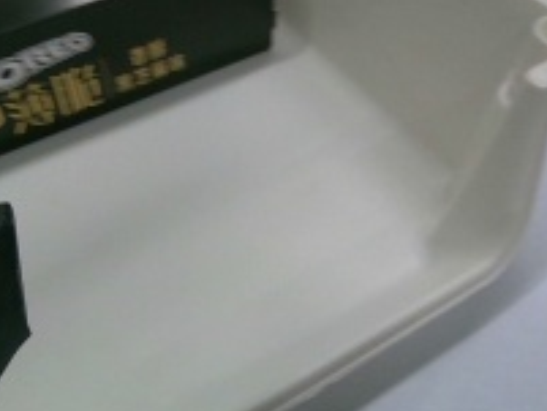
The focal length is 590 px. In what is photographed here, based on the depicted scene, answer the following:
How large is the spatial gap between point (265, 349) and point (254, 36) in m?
0.14

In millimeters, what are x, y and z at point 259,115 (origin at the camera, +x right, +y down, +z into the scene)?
(-6, -39, 254)

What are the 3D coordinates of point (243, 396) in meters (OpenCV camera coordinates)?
(-0.009, 0.057, 0.180)

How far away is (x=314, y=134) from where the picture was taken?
0.813ft

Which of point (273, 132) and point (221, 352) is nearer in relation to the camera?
point (221, 352)

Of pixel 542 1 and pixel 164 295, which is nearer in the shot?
pixel 542 1

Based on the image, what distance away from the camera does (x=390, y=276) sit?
209 mm

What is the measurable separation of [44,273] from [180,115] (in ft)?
0.29

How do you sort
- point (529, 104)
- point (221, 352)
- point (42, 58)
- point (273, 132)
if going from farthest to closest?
point (273, 132) → point (42, 58) → point (221, 352) → point (529, 104)

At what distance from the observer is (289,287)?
205 millimetres

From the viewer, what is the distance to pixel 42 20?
206 mm

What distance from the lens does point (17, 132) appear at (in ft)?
0.76

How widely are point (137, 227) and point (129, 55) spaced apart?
7.2 centimetres

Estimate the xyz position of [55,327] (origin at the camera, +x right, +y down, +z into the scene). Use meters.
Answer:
(-0.072, 0.040, 0.192)

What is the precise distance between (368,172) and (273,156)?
3.8cm

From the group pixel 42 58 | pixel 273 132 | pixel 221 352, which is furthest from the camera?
pixel 273 132

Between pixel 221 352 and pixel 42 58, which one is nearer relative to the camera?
pixel 221 352

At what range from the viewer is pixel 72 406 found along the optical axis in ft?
0.58

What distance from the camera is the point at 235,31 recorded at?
260 millimetres

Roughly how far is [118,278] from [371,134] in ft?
0.39

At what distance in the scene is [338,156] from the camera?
24.1 centimetres

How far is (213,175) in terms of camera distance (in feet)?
0.77

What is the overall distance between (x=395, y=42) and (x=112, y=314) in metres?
0.15
